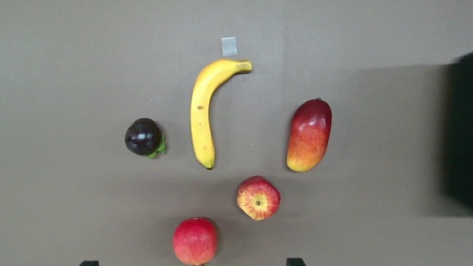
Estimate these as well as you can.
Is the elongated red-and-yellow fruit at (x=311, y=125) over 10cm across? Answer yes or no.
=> no
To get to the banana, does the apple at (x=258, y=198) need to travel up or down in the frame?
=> up
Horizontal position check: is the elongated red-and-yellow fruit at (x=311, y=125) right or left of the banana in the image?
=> right
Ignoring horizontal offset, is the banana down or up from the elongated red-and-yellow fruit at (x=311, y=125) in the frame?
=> up
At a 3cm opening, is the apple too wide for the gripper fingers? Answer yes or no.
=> yes
